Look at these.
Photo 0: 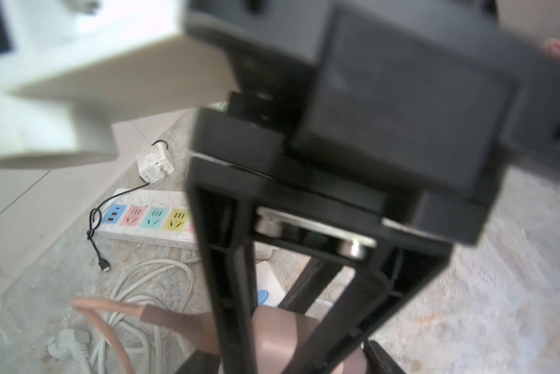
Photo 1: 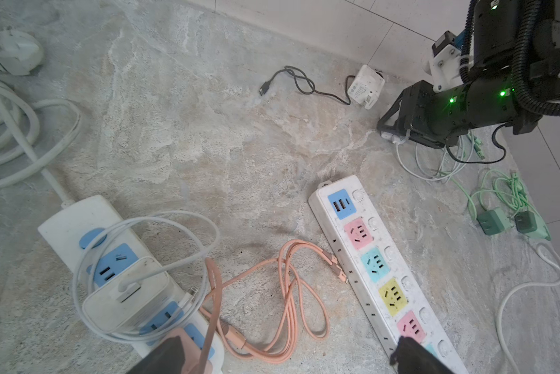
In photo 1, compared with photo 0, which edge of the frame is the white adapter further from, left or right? left
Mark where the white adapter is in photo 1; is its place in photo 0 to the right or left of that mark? left
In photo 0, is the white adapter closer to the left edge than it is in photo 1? yes
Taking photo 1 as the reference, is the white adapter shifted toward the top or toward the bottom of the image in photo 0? toward the bottom
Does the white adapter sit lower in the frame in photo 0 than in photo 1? yes
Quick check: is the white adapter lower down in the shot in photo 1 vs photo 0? no
